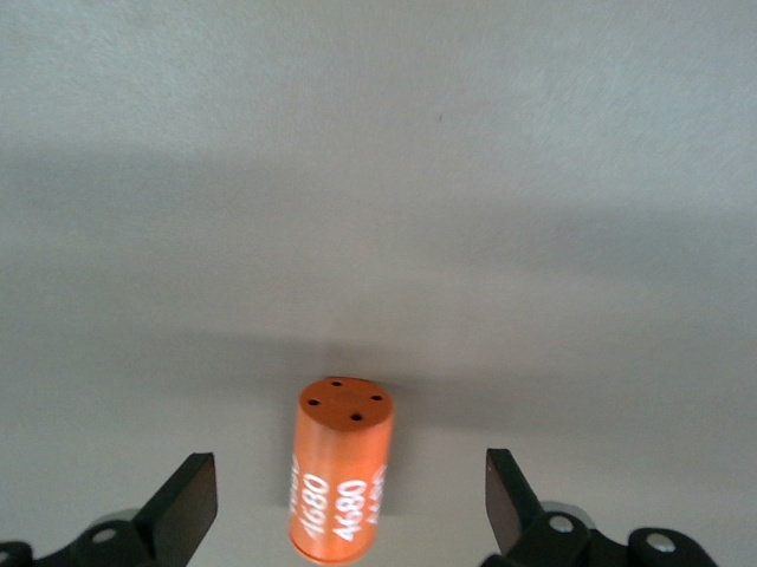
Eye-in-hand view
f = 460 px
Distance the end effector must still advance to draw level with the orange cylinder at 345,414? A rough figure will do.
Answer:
4 centimetres
